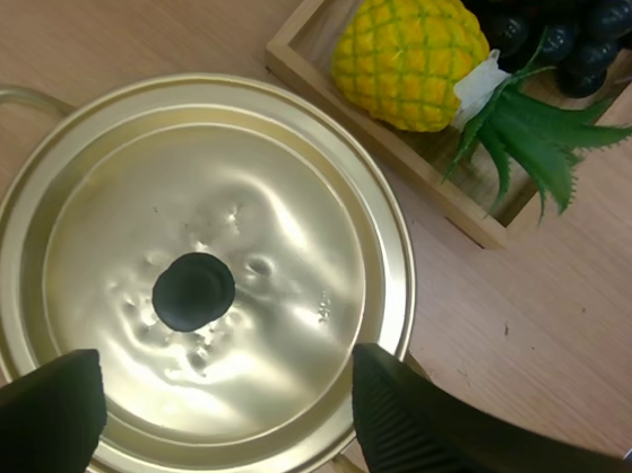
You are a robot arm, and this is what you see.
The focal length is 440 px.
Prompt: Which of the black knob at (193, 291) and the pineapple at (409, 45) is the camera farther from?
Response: The pineapple is further.

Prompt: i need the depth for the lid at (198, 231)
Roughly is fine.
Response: The depth is 0.18 m.

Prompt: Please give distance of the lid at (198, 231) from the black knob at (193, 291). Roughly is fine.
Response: roughly 0.03 m

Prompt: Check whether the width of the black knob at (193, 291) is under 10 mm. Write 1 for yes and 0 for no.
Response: 0

